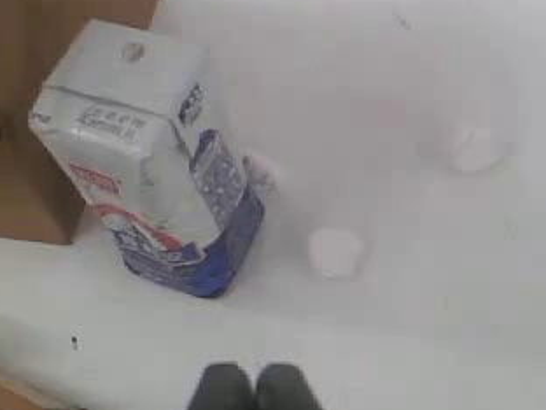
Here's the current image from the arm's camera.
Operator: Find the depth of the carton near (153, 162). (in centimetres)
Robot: 24.5
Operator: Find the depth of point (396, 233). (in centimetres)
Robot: 32.9
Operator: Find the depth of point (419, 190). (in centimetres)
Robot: 33.8
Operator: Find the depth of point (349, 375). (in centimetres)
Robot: 30.3
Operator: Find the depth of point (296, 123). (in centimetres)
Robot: 36.4
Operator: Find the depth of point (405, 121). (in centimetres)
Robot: 35.6
